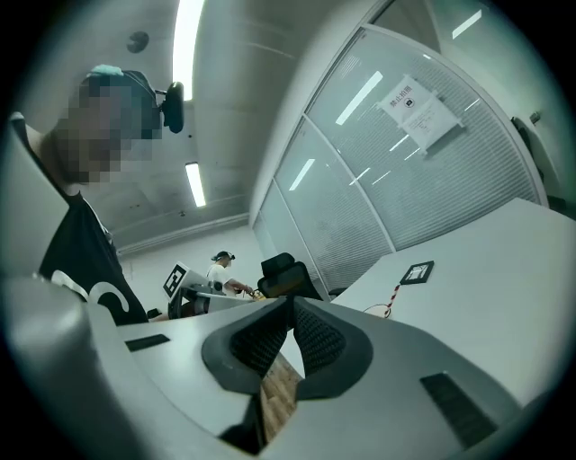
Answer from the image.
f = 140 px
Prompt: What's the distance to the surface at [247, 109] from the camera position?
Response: In camera coordinates, the surface at [247, 109] has a depth of 1.89 m.

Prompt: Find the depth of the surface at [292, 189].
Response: The estimated depth of the surface at [292, 189] from the camera is 1.87 m.

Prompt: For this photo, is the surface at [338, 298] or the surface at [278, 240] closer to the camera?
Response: Measured from the camera, the closer of the surface at [338, 298] and the surface at [278, 240] is the surface at [338, 298].

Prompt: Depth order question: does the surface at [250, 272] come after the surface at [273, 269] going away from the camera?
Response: yep

